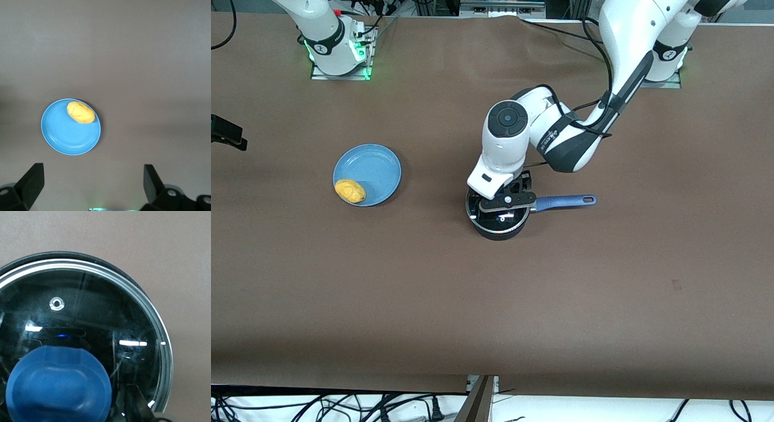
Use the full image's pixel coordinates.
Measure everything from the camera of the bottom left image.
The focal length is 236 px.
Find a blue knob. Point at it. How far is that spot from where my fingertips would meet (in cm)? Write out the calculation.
Where the fingertips would meet: pixel (57, 389), depth ≈ 16.4 cm
Blue knob: pixel (58, 389), depth ≈ 12.9 cm
Forward = object depth - fingertip depth = 12.9 - 16.4 = -3.5 cm
Right of the fingertips ≈ 0.3 cm
Down from the fingertips ≈ -1.3 cm
Straight-line distance = sqrt(forward^2 + right^2 + down^2) = sqrt((-3.5)^2 + 0.3^2 + (-1.3)^2) = 3.7 cm
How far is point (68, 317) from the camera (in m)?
0.168
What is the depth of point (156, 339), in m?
0.169
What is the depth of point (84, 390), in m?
0.130
